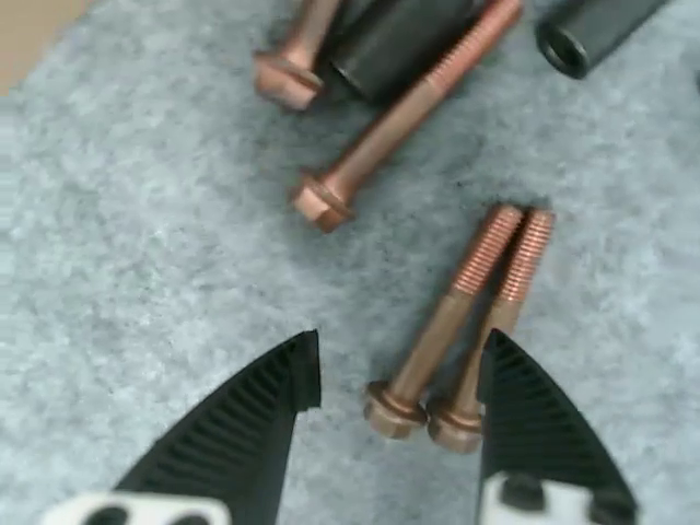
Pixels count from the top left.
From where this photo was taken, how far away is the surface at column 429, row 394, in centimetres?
15.8 centimetres

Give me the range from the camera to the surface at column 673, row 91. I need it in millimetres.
135 millimetres

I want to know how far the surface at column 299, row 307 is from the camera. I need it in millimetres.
151 millimetres

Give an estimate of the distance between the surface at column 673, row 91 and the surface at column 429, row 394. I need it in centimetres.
11.2 centimetres

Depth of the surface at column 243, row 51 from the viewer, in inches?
5.2 inches

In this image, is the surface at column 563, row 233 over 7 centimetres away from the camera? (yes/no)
Yes

